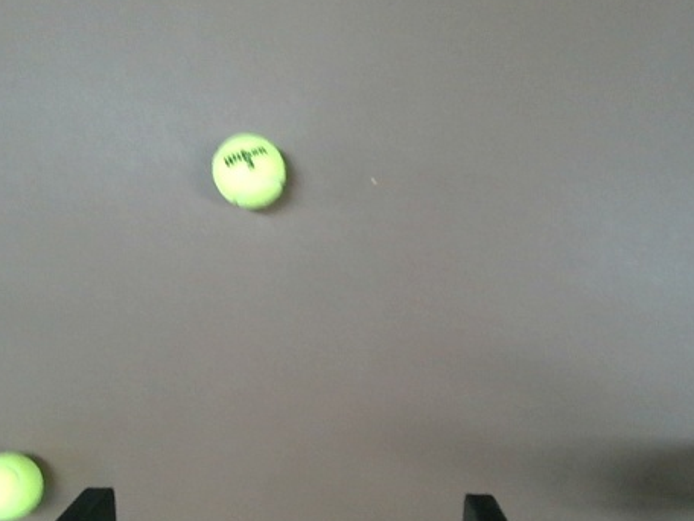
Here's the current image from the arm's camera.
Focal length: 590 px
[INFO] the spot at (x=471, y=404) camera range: 62 cm
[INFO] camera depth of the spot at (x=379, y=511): 62 cm
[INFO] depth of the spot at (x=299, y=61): 61 cm
